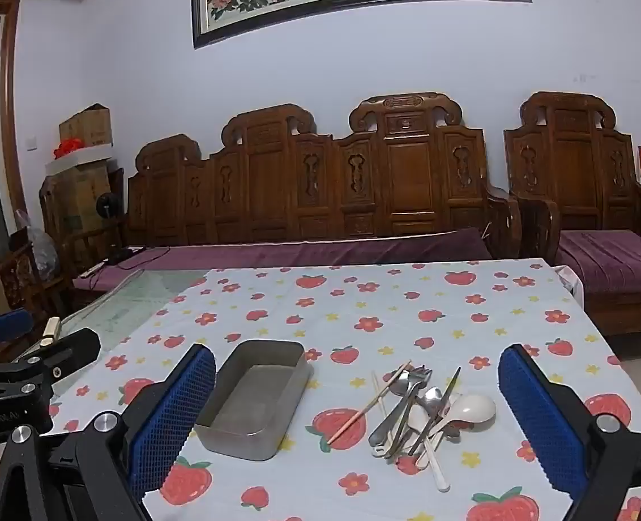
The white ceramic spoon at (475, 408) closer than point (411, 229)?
yes
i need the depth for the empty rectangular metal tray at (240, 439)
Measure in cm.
38.8cm
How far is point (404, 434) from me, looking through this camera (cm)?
40.4cm
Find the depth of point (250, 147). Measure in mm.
1723mm
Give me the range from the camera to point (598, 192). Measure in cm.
121.0cm
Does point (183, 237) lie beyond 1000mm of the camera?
yes
